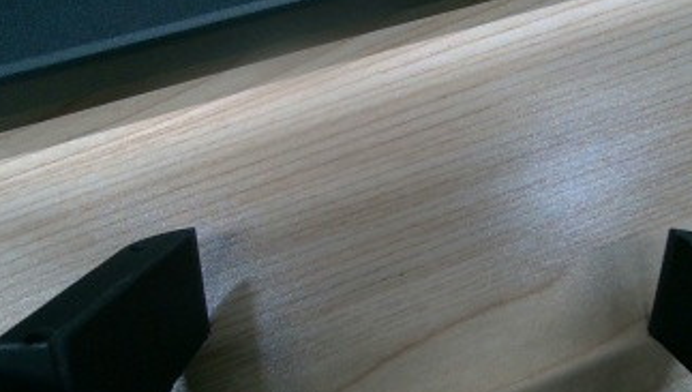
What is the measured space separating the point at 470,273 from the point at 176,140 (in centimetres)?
9.7

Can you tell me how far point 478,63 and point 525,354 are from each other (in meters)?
0.093

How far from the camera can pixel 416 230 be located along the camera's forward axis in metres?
0.134

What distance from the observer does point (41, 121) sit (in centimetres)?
15.3

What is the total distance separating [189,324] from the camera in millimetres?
90

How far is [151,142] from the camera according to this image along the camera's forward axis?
0.147 metres

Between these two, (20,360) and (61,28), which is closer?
(20,360)

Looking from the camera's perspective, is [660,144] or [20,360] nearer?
[20,360]

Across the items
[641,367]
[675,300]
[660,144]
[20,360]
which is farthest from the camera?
[660,144]

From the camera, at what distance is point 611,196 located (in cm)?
13.5

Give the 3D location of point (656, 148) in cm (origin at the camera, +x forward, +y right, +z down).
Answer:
(13.9, 9.8, -1.5)

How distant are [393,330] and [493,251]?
3.7cm

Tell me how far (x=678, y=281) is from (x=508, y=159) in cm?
6.5

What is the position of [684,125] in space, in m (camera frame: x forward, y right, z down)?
(0.142, 0.109, -0.023)

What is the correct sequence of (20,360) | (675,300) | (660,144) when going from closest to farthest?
(20,360)
(675,300)
(660,144)

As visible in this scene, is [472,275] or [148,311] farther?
[472,275]

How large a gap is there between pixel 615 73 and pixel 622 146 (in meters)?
0.027

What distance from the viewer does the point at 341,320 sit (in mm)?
126

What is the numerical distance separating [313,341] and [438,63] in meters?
0.096

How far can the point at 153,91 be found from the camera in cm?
15.4

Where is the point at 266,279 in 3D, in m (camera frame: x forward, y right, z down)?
(0.131, -0.022, 0.023)

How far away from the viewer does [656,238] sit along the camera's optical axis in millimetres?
130

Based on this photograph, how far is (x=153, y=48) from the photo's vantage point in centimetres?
14.4
